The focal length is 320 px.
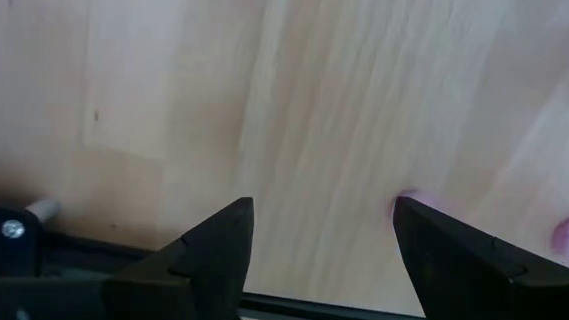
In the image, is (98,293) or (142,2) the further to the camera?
(142,2)

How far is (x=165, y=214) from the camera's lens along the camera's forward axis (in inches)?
7.68

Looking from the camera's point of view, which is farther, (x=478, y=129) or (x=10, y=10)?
(x=10, y=10)

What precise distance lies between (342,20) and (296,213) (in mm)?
84

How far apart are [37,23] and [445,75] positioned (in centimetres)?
19.8

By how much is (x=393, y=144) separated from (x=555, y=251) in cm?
10.2

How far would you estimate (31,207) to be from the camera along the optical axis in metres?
0.18

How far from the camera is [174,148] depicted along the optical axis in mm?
184

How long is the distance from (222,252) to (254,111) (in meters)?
0.07

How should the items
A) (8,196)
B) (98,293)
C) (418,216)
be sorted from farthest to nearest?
(8,196) → (418,216) → (98,293)

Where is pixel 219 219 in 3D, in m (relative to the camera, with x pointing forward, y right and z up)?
(0.087, -0.017, -0.016)

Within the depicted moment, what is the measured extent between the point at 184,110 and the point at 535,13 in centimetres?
16.8

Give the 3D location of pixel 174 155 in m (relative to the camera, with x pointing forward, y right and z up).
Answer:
(0.186, -0.062, 0.003)

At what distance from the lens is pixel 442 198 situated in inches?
5.81

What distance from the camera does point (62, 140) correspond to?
0.597 ft

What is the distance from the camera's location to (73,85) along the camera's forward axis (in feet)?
0.57

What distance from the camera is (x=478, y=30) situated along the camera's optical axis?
0.13 m

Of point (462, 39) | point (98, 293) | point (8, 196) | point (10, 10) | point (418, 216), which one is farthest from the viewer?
point (8, 196)

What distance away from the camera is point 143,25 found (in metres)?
0.17

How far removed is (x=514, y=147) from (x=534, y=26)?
5.1 cm

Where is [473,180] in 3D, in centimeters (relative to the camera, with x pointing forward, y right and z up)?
(14.6, 8.7, -0.9)

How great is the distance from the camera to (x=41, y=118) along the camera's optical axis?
0.18m

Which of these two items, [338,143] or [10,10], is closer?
[338,143]
